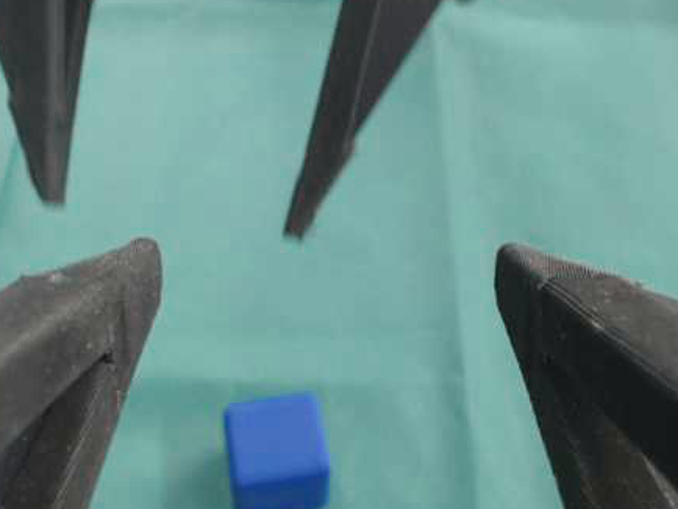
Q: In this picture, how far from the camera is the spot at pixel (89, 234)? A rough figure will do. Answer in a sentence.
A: It's about 20 in away.
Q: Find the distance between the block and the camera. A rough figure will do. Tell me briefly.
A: Around 15 in.
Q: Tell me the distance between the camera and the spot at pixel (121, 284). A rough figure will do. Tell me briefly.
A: 6 in.
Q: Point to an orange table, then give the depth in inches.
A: No orange table in view, so I can't say.
